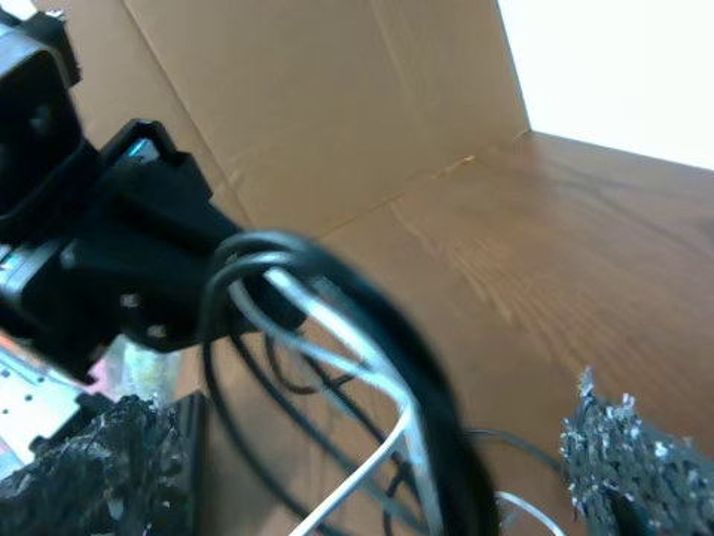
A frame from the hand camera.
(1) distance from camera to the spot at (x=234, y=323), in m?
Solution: 0.175 metres.
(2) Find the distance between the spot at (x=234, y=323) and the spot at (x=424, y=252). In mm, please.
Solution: 609 millimetres.
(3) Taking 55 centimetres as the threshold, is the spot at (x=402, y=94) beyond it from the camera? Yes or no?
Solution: Yes.
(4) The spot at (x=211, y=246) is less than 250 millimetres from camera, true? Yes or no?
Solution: Yes.
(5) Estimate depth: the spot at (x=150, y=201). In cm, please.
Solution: 17.3 centimetres.
